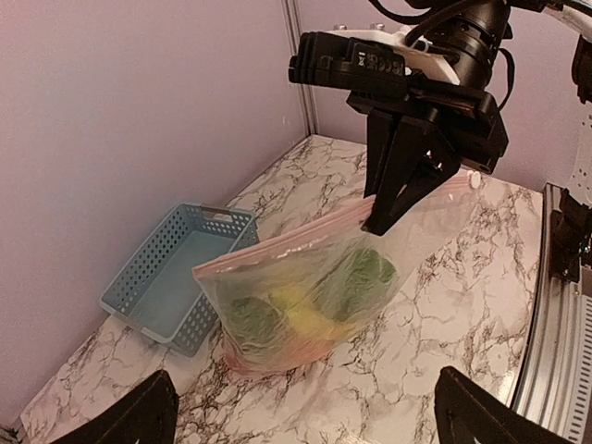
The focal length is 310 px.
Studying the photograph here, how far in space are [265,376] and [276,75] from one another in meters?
0.733

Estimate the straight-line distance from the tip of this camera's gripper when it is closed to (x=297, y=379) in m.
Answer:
0.375

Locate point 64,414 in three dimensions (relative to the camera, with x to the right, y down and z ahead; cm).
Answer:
(-44.9, 35.3, 39.7)

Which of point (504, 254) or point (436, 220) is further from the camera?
point (504, 254)

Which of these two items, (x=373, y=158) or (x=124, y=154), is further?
(x=124, y=154)

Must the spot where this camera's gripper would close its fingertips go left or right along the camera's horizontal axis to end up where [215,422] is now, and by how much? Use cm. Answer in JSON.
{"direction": "left", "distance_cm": 12.8}

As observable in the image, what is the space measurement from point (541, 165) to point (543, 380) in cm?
53.3

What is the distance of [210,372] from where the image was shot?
0.452 m

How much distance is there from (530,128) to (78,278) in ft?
3.420

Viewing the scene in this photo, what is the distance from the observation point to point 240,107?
73.3 cm

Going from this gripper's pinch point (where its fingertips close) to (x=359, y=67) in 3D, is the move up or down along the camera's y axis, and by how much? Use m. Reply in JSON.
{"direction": "up", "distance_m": 0.120}

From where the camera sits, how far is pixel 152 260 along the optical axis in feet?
1.976

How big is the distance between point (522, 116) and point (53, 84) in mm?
956

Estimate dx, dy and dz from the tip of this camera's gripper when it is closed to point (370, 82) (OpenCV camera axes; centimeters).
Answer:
(2.9, -11.7, 3.1)

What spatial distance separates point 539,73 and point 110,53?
0.872 m

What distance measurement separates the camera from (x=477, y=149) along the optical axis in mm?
172

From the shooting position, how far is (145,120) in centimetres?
54.0

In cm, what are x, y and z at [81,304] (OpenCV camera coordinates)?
(-44.8, 15.6, 51.5)

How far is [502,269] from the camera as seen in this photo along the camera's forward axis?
49.2 cm

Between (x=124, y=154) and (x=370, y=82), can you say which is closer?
(x=370, y=82)

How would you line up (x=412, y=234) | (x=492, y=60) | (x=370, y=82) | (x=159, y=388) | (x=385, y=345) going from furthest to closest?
(x=385, y=345) > (x=412, y=234) > (x=492, y=60) > (x=370, y=82) > (x=159, y=388)

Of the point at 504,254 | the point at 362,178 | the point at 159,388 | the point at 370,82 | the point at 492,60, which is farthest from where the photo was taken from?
the point at 362,178

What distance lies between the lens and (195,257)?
64.1cm

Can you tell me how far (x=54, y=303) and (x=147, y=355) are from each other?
0.220 meters

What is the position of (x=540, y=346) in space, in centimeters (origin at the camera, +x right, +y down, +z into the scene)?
(37.8, 18.7, 37.0)

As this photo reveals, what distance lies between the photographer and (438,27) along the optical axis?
16.8 cm

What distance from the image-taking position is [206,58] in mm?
602
